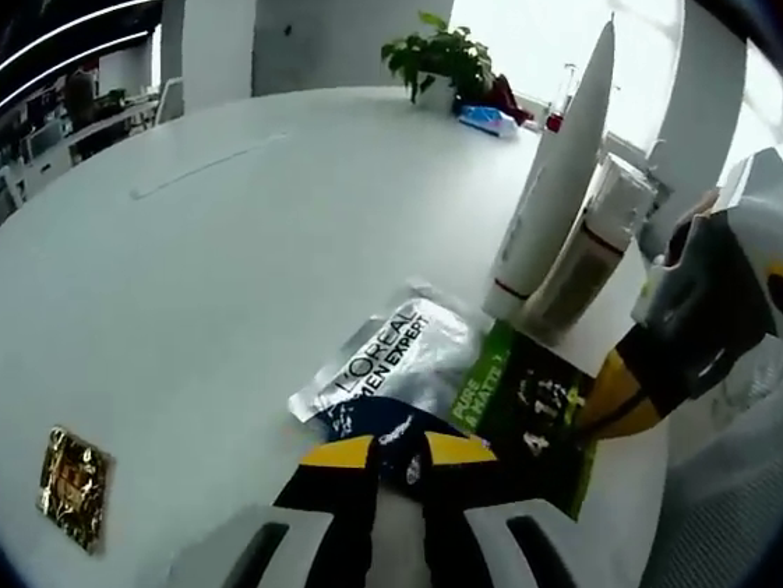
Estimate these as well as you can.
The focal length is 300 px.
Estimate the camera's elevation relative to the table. ~13.4 cm.
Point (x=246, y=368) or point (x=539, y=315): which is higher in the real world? Point (x=539, y=315).
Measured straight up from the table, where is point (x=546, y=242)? ~7.0 cm.
